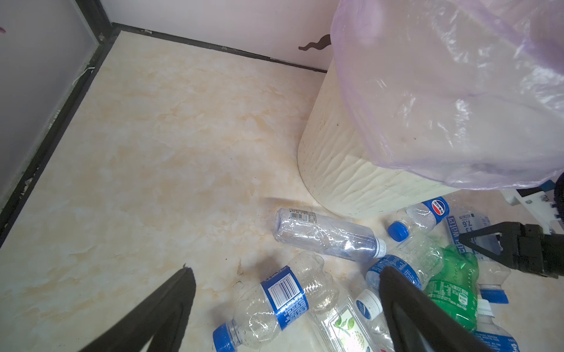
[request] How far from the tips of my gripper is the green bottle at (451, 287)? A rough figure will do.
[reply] About 14 inches straight-line.
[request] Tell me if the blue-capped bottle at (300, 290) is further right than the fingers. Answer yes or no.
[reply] Yes.
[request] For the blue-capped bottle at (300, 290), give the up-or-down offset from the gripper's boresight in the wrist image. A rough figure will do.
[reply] That's 6 inches down, gripper frame.
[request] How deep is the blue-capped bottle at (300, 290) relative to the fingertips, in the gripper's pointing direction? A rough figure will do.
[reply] Approx. 4 inches.
